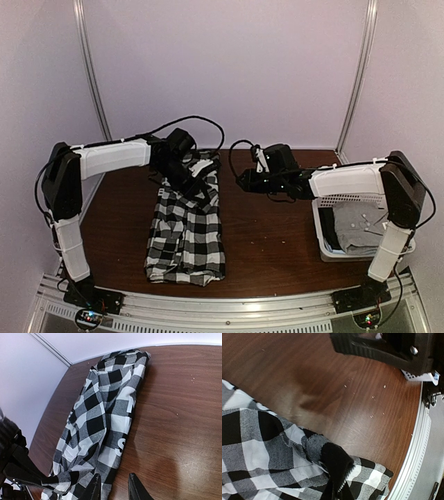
What is the depth value of point column 28, row 406? Reply in plain English.
Answer:
Somewhere near 523mm.
The shirt located at column 104, row 410 is how far from point column 16, row 418? Reply in plain English.
Answer:
About 524mm apart.
If I'm looking through this camera, how far away is the shirt located at column 104, row 410? Reply in plain English.
Answer:
Approximately 278mm.
Point column 83, row 379 from point column 107, row 431, distance? Reply in plain English.
Answer:
My estimate is 299mm.
Say the depth of point column 16, row 418. Reply in plain English.
Answer:
It's about 474mm away.
Which has the larger distance to the camera, point column 155, row 386 or point column 83, row 379? Reply in plain English.
Answer:
That's point column 83, row 379.
